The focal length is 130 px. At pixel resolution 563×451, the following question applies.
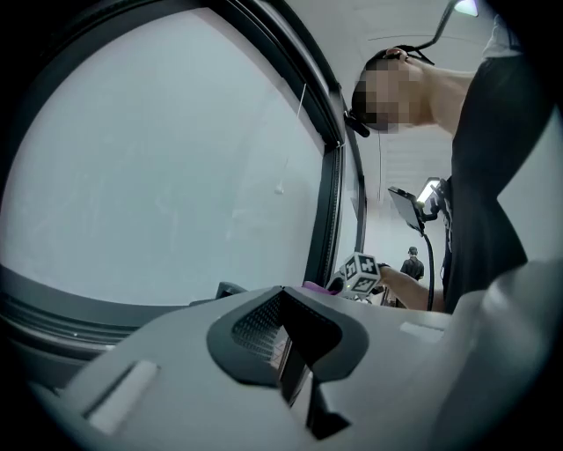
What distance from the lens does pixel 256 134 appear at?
30.9 cm

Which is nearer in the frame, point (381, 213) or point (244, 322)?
point (244, 322)

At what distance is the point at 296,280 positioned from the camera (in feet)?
1.77

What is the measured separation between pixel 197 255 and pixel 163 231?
0.07 m

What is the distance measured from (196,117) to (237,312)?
0.31 m

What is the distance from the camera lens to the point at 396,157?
4.279 ft

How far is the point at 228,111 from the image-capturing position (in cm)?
23.5

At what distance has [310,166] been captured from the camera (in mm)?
571

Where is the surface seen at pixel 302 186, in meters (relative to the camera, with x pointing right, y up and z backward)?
(0.082, 0.155, -0.517)

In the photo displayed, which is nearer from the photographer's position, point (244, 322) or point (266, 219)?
point (244, 322)

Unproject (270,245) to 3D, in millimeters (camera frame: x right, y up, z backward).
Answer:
(-33, -60, -389)

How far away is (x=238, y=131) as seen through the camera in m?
0.27

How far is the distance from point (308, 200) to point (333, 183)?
0.17 m

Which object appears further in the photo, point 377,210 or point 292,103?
point 377,210

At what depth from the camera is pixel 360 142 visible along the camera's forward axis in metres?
1.33

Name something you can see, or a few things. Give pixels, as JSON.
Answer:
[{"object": "distant cloth", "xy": [313, 286]}]

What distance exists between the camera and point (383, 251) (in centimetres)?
213.8

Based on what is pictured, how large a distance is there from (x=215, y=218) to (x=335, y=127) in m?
0.66
